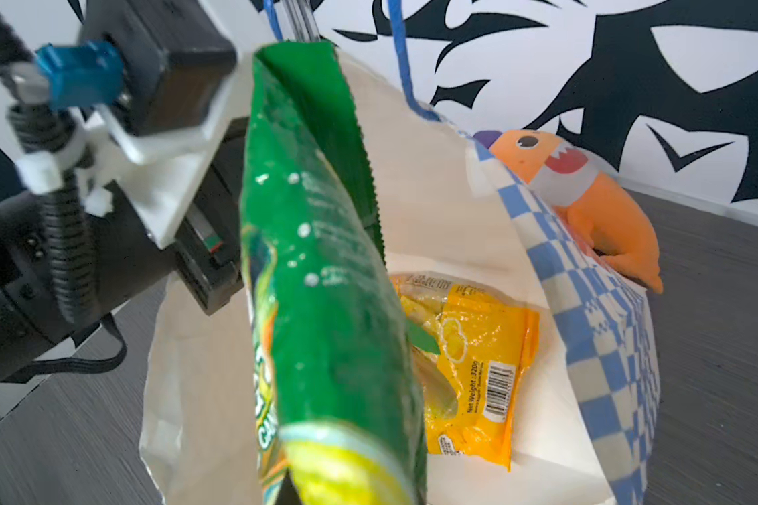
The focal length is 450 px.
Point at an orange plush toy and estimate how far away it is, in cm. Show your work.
Location: (564, 174)
Endpoints: (521, 130), (659, 267)
Size in pixels = √((659 − 521)² + (267 − 130)²) = 194 px
True size ≈ 19.0 cm
Distance from the camera = focal length × true size ÷ size in pixels = 450 × 19.0 ÷ 194 = 44.1 cm
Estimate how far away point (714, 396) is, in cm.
38.4
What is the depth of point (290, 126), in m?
0.09
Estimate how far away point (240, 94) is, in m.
0.14
